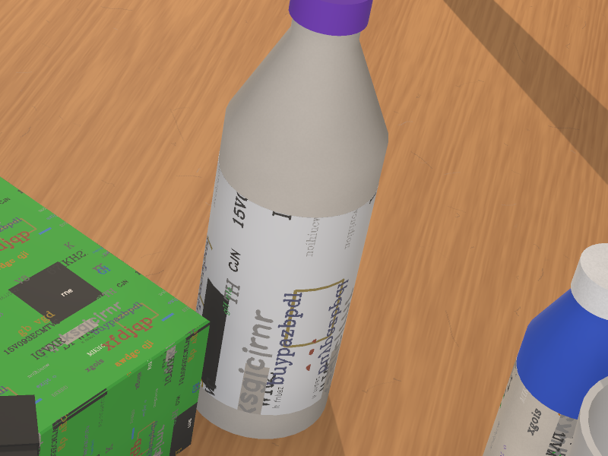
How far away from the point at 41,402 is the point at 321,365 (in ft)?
0.445

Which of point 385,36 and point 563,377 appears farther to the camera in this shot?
point 385,36

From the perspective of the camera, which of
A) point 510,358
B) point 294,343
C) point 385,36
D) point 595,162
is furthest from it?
point 385,36

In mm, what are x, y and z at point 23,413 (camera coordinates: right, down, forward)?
(-50, 33, 254)

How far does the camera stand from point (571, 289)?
53.0 cm

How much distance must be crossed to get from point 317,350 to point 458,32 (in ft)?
1.293

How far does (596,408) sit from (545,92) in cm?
40.7

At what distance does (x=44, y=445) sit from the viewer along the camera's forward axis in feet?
1.664

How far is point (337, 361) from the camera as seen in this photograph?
662mm

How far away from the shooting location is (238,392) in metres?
0.601

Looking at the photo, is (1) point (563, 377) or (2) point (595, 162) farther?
(2) point (595, 162)

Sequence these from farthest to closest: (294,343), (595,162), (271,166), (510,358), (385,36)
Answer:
(385,36) → (595,162) → (510,358) → (294,343) → (271,166)

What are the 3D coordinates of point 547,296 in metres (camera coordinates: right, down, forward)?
(0.125, 0.035, 0.725)

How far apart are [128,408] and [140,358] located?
0.021 metres

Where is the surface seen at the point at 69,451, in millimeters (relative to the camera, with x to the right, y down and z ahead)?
(-87, 83, 524)

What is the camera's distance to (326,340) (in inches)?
23.31

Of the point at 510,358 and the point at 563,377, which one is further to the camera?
the point at 510,358

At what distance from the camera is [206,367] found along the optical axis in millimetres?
606

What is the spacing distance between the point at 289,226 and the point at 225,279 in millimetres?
45

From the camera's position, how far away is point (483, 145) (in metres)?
0.827

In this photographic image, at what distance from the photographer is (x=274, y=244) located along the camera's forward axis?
1.803ft

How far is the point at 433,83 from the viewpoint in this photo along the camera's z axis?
2.865 ft

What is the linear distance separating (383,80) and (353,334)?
0.772ft
